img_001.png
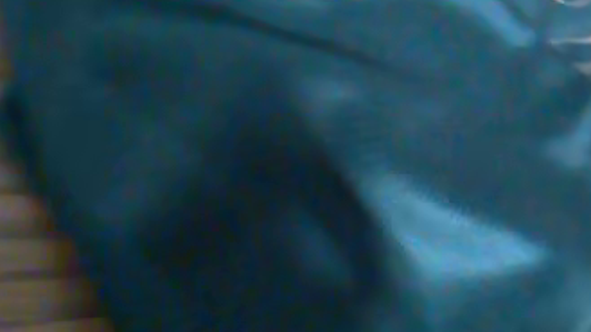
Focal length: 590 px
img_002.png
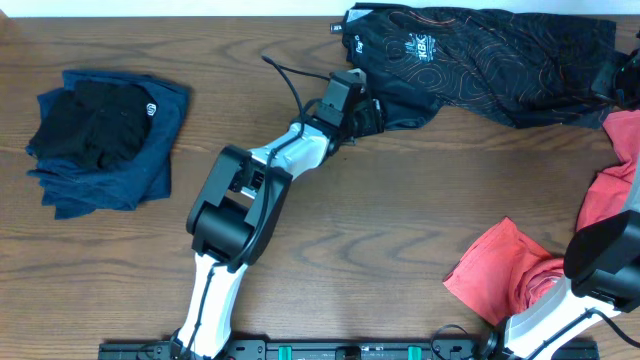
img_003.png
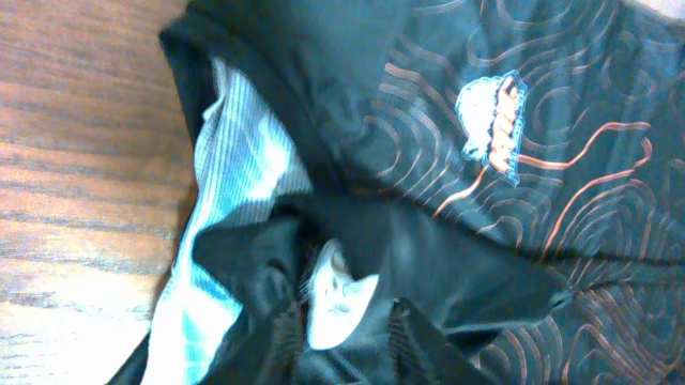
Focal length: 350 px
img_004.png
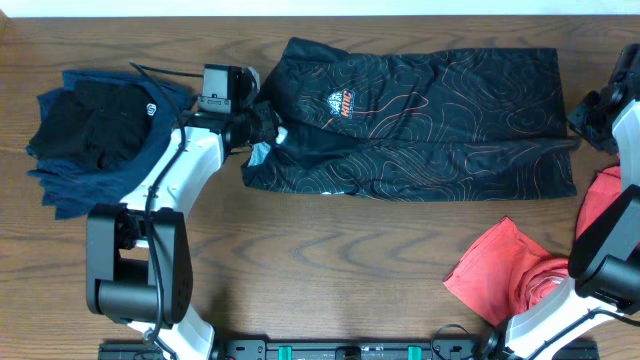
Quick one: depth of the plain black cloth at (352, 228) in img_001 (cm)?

12

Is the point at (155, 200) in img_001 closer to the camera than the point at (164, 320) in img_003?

Yes.

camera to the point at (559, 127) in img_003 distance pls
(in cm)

26

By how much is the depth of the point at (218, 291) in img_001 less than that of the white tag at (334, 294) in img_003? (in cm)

5

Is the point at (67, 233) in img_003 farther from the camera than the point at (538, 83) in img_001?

No.

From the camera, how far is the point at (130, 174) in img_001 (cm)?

10

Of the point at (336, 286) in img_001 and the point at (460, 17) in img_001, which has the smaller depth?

point at (336, 286) in img_001

